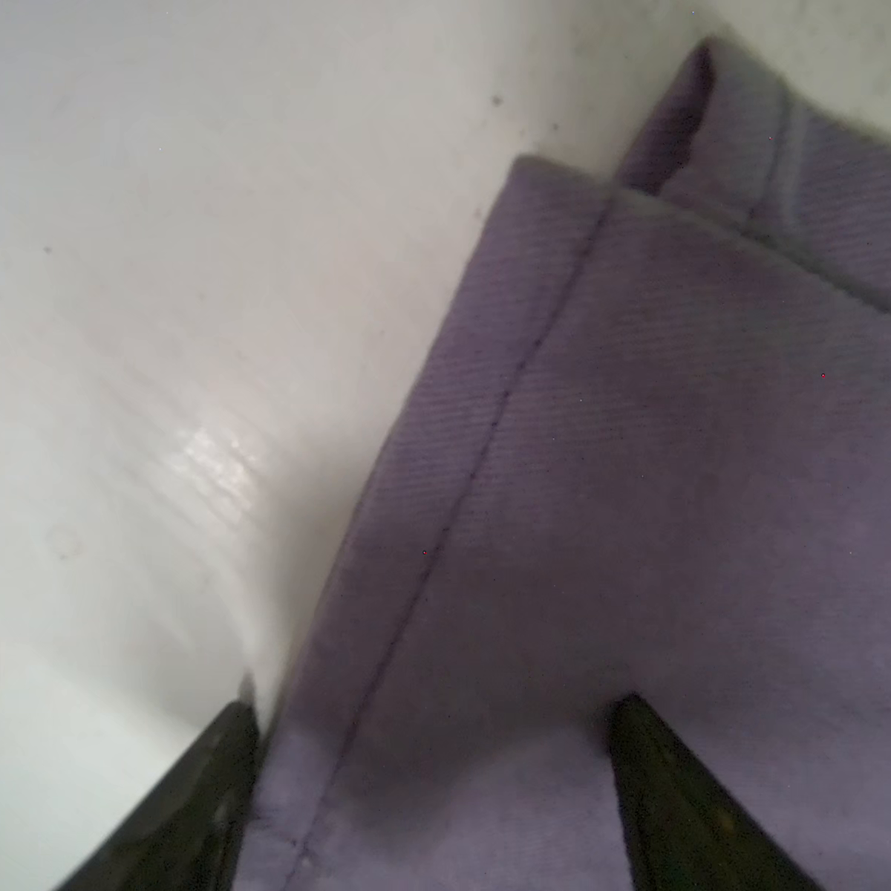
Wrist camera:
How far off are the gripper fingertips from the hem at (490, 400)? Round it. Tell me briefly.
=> The hem at (490, 400) lies roughly 0.06 meters from the fingertips.
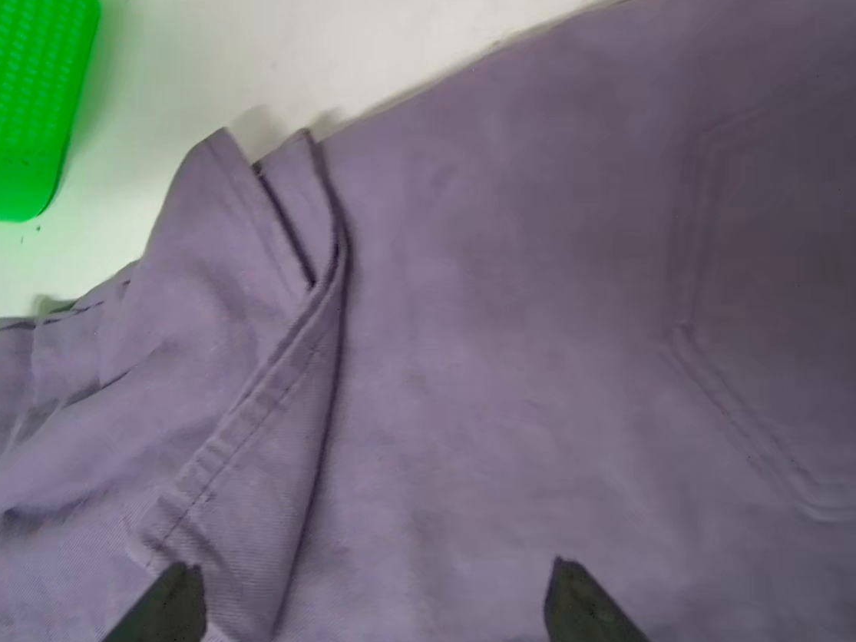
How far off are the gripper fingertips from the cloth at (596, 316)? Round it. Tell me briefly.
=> The cloth at (596, 316) lies roughly 0.14 meters from the fingertips.
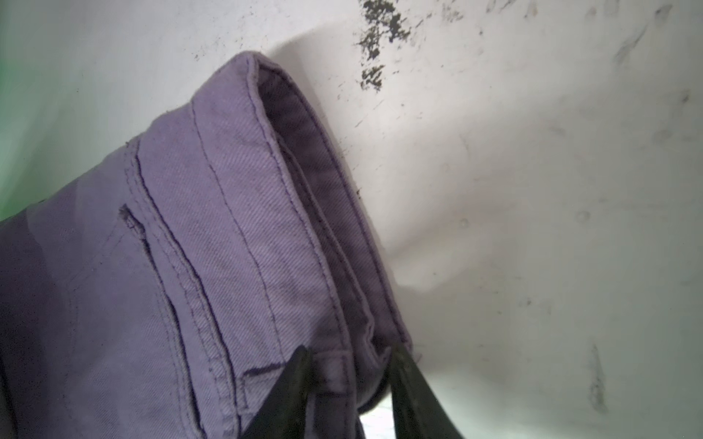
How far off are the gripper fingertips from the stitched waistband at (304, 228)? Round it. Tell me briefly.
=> The stitched waistband at (304, 228) lies roughly 0.05 meters from the fingertips.
